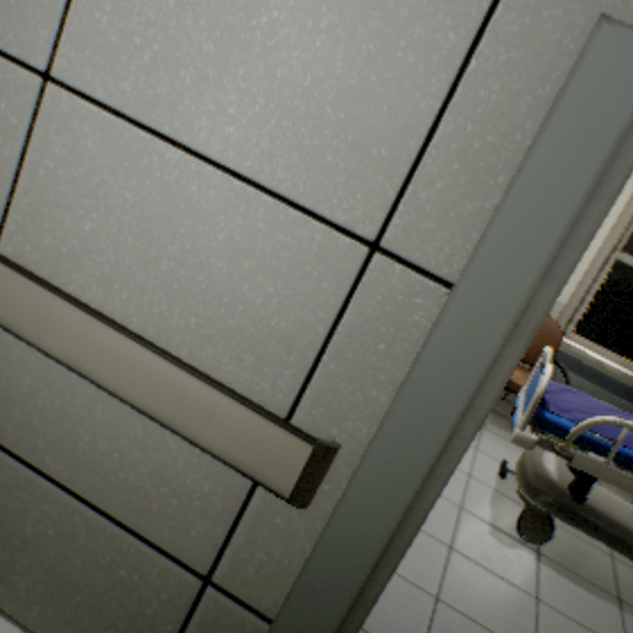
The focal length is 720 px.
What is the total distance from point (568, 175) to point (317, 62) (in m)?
0.58

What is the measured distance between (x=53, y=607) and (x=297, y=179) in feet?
4.74

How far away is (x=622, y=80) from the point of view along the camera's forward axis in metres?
1.38

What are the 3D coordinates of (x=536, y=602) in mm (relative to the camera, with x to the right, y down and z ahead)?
(1128, 1473, 3699)

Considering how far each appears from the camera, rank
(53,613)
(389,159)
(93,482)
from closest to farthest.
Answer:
(389,159), (93,482), (53,613)

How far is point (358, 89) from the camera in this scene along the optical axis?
1563 millimetres

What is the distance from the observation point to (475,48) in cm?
148

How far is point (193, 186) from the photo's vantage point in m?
1.72

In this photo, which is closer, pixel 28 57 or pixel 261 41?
pixel 261 41

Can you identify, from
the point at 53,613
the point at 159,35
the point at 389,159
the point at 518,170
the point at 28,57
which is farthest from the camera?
the point at 53,613

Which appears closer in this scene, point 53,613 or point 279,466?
point 279,466

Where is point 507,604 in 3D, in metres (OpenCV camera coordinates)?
(0.94, 1.43, 3.56)

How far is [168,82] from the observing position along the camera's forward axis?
1.69 m

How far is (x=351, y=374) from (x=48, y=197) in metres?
0.89

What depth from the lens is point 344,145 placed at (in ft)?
5.23

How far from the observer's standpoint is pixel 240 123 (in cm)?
165

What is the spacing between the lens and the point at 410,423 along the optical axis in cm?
163

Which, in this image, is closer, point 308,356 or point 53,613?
point 308,356

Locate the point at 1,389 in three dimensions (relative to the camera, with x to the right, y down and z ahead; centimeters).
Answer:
(-88, 21, 200)

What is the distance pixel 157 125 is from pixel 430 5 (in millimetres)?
673

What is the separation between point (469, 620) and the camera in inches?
130

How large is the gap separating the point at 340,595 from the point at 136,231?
40.4 inches

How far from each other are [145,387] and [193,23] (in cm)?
86
